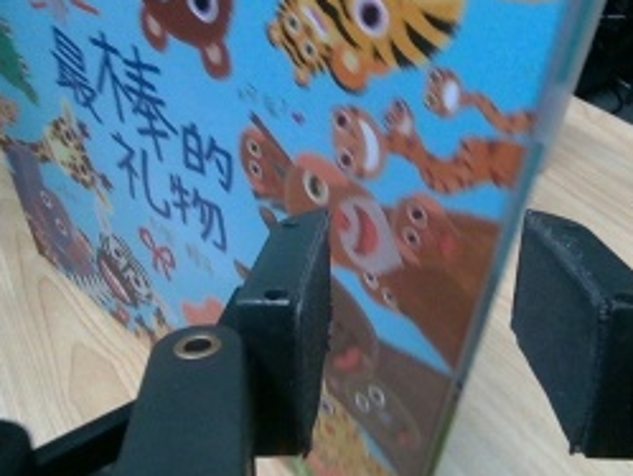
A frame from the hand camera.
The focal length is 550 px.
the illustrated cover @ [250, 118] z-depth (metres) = 0.155
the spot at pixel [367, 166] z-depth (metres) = 0.132
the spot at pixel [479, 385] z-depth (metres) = 0.277
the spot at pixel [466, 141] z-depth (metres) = 0.110
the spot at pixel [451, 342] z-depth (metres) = 0.138
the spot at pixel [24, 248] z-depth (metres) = 0.356
